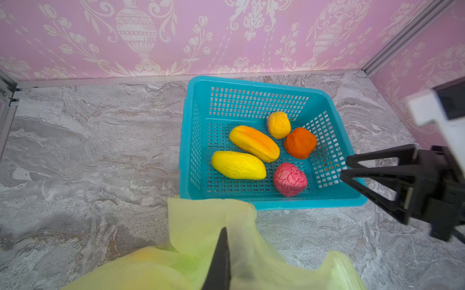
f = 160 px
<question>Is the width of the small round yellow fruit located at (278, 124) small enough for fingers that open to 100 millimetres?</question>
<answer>yes</answer>
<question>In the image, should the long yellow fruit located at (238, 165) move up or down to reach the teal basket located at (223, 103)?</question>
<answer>up</answer>
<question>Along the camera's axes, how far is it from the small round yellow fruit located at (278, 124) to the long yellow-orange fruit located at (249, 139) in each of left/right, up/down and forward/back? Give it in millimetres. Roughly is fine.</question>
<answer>74 millimetres left, 36 millimetres down, 24 millimetres back</answer>
